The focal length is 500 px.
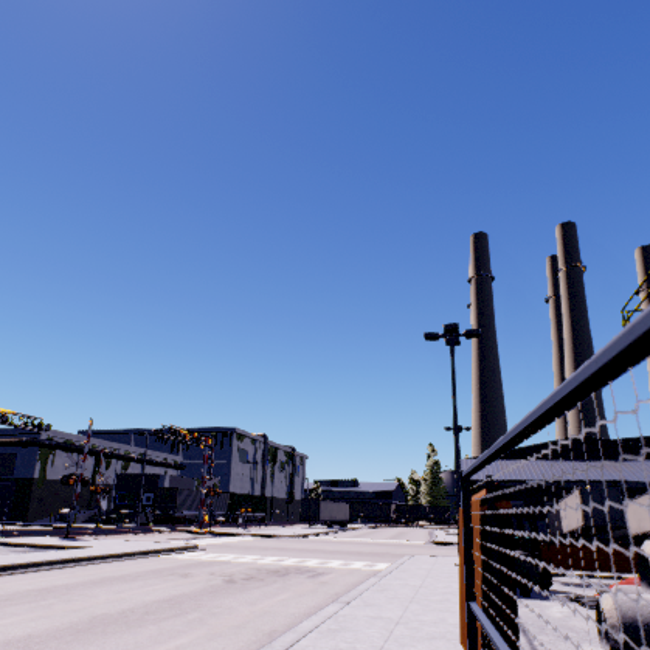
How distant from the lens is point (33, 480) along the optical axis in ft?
178

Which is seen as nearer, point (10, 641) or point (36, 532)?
point (10, 641)

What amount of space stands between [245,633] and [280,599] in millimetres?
3768

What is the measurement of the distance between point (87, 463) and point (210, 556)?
159ft

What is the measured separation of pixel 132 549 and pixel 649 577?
68.3 ft

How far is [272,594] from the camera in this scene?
1243cm

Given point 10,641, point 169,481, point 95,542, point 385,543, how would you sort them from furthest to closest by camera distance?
1. point 169,481
2. point 385,543
3. point 95,542
4. point 10,641

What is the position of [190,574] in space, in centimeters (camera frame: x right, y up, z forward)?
(-462, -862, 1586)

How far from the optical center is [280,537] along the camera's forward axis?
132 ft

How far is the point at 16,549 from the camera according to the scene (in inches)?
950

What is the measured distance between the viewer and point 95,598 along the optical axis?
1122cm

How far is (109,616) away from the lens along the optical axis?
9307 mm

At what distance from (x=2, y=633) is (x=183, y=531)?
38.5 metres

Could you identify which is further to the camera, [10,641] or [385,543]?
[385,543]

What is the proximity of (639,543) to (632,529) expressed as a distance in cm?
533

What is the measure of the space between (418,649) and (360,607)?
331cm

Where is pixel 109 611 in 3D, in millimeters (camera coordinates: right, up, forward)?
(-4582, -6144, 9731)

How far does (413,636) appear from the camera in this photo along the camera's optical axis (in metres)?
7.43

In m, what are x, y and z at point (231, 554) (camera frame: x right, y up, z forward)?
(-4.75, -11.84, 23.82)

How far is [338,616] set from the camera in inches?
345

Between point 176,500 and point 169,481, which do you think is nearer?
point 176,500

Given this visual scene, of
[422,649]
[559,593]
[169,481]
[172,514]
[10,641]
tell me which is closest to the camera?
[422,649]

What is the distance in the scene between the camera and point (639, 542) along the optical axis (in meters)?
42.2
